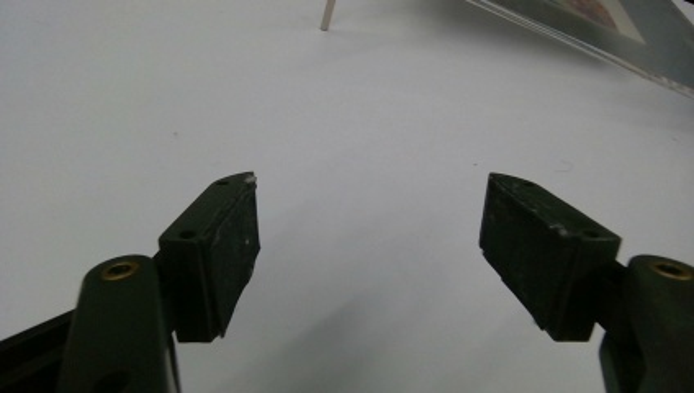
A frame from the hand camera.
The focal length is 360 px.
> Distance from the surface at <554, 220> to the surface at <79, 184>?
18.5 cm
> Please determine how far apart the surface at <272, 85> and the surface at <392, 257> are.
13.4 cm
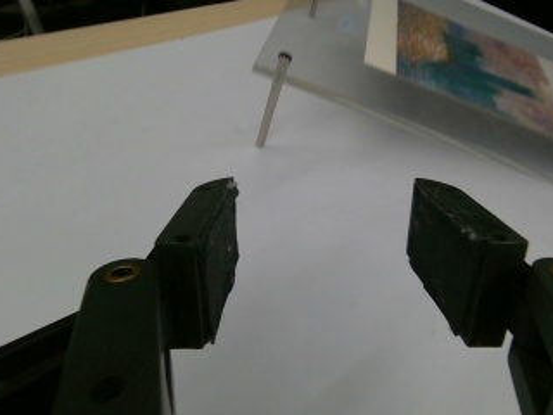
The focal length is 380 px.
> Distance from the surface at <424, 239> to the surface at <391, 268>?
10.9 cm
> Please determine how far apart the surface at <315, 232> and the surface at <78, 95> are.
20.7 cm
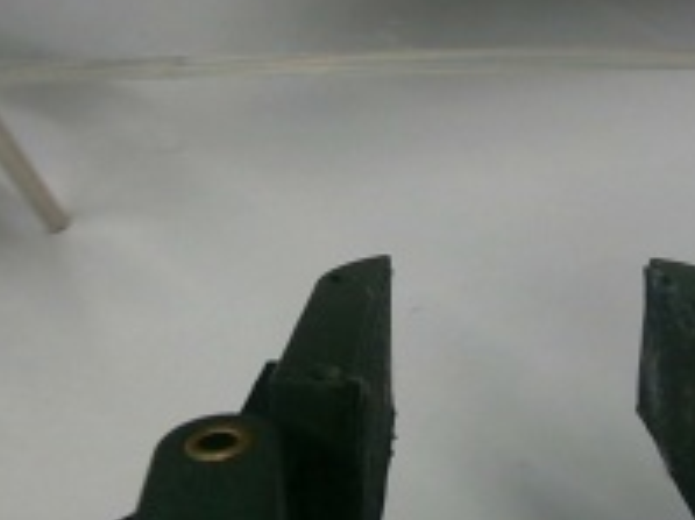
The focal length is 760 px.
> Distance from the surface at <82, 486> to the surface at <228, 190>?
8.1 cm
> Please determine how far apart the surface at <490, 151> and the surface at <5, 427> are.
12.9 cm
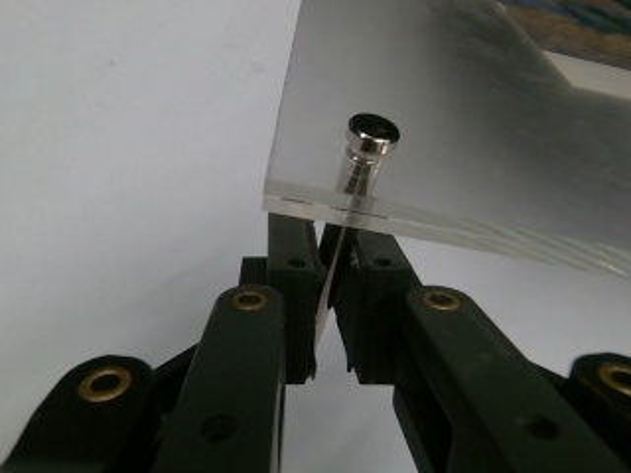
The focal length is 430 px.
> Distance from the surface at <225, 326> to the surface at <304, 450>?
6.9 cm
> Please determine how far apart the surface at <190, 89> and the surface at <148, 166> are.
4.6 cm
